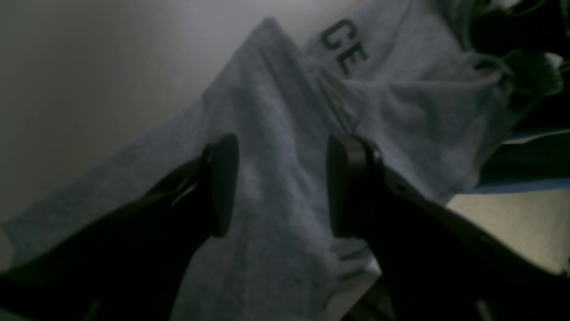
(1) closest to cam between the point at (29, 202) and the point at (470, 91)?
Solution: Going with the point at (29, 202).
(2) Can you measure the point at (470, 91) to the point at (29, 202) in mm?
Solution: Best guess: 351 millimetres.
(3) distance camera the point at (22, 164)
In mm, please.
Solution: Maybe 165 millimetres.
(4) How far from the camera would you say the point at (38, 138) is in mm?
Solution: Somewhere near 167 millimetres.
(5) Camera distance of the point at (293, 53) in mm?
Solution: I'd estimate 193 millimetres.
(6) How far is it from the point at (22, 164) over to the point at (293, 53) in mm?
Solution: roughly 211 millimetres
